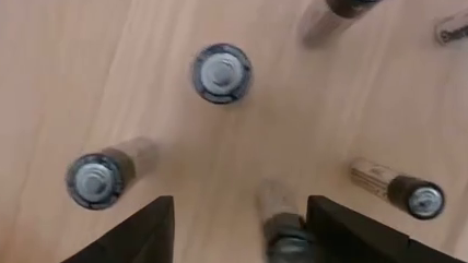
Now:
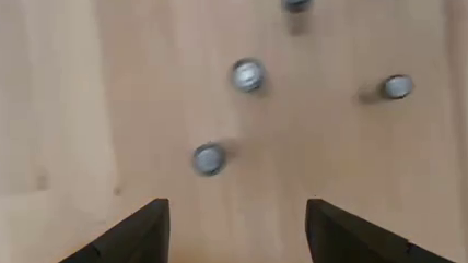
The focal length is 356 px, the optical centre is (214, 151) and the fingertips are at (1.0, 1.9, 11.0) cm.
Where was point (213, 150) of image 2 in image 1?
[109, 166]
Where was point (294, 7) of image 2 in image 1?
[346, 3]
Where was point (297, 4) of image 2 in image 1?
[353, 2]
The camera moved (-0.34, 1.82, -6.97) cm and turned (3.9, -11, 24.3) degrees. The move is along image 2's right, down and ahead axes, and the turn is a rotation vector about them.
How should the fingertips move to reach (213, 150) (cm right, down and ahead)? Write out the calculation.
Match in image 1: (109, 166)
Lens distortion: small
Without the rotation = (109, 166) rotated by (-3.9, 11, -24.3) degrees = (198, 216)
Parallax in y = 216 - 150 = 66 px
Pixels from centre = 216 - 151 = 65 px
Depth = (focal length · move down - pixels from centre · move ahead) / parallax = (356 · 1.82 - 65 · (-6.97)) / 66 = (647.92 - (-453.05)) / 66 = 1100.97 / 66 = 16.7 cm
Right of the camera = (x - centre x) · depth / focal length = (213 - 214) · 16.7 / 356 = 0.0 cm
Down from the camera = (y - centre y) · depth / focal length = (150 - 151) · 16.7 / 356 = 0.0 cm
Offset = (right, down, depth) - fingertips = (0.0, 0.0, 16.7) - (1.0, 1.9, 11.0) = (-1.0, -1.9, 5.7) cm
Would the fingertips close on that exact spot? no
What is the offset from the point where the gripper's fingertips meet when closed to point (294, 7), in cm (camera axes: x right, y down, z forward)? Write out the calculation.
Match in image 1: (346, 3)
Lens distortion: small
Without the rotation = (346, 3) rotated by (-3.9, 11, -24.3) degrees = (349, -37)
Parallax in x = 349 - 294 = 55 px
Pixels from centre = 349 - 214 = 135 px
Depth = (focal length · move right - pixels from centre · move ahead) / parallax = (356 · (-0.34) - 135 · (-6.97)) / 55 = (-121.04 - (-940.95)) / 55 = 819.91 / 55 = 14.9 cm
Right of the camera = (x - centre x) · depth / focal length = (294 - 214) · 14.9 / 356 = 3.3 cm
Down from the camera = (y - centre y) · depth / focal length = (7 - 151) · 14.9 / 356 = -6.0 cm
Offset = (right, down, depth) - fingertips = (3.3, -6.0, 14.9) - (1.0, 1.9, 11.0) = (2.3, -7.9, 3.9) cm
Would the fingertips close on that exact spot? no
